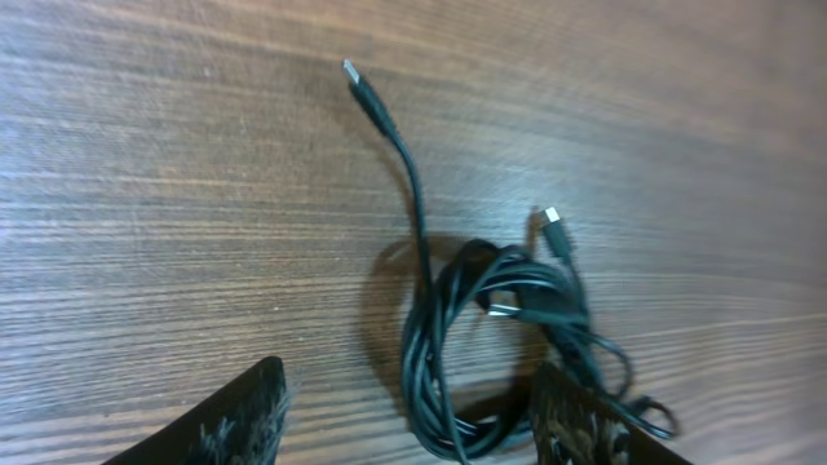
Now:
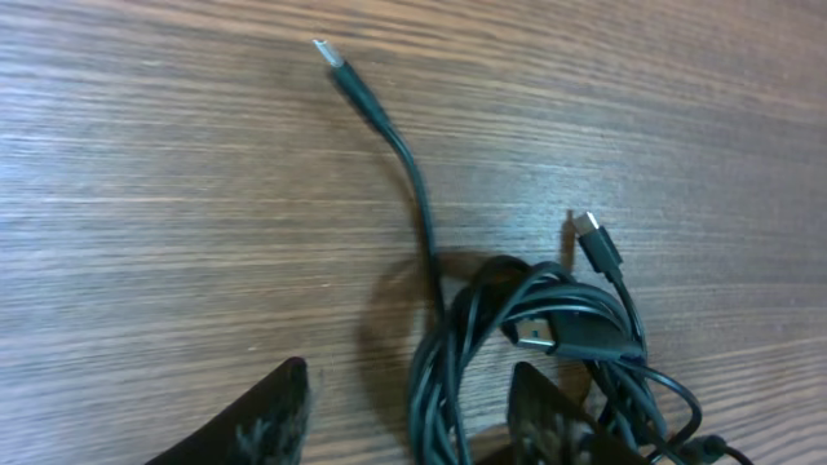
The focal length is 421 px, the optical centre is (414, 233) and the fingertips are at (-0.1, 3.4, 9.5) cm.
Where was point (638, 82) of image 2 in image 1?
[592, 103]
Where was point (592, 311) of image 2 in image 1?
[549, 286]
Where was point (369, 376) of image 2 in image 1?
[369, 337]
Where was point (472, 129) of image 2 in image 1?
[457, 137]
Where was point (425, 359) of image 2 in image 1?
[416, 322]
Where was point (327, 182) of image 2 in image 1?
[341, 174]
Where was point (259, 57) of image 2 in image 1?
[292, 70]
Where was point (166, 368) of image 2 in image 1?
[208, 321]
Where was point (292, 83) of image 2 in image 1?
[318, 92]
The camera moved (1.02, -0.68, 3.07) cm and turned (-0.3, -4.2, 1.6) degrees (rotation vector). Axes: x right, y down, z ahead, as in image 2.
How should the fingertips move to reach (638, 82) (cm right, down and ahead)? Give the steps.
Same point in image 1: (592, 103)
Lens distortion: small, but there's too little parallax to triangulate reliably
Estimated depth ≈ 16.7 cm
Right of the camera ≈ 9.0 cm
Down from the camera ≈ -6.1 cm
Offset = (right, down, depth) - fingertips = (9.0, -6.1, 16.7) - (-0.1, 3.4, 9.5) = (9.1, -9.5, 7.2) cm
Between the fingers? no
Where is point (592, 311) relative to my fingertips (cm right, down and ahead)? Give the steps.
Same point in image 1: (549, 286)
Lens distortion: small
Corrected for the turn = (549, 286) rotated by (0.3, 4.2, -1.6) degrees = (585, 281)
Parallax in y = 281 - 311 = -30 px
Pixels from centre = 281 - 233 = 48 px
Depth = (focal length × move down - pixels from centre × move ahead) / parallax = (421 × (-0.68) - 48 × 3.07) / (-30) = (-286.28 - 147.36) / (-30) = -433.64 / (-30) = 14.5 cm
Right of the camera = (x - centre x) × depth / focal length = (592 - 414) × 14.5 / 421 = 6.1 cm
Down from the camera = (y - centre y) × depth / focal length = (311 - 233) × 14.5 / 421 = 2.7 cm
Offset = (right, down, depth) - fingertips = (6.1, 2.7, 14.5) - (-0.1, 3.4, 9.5) = (6.2, -0.7, 5.0) cm
Between the fingers? no
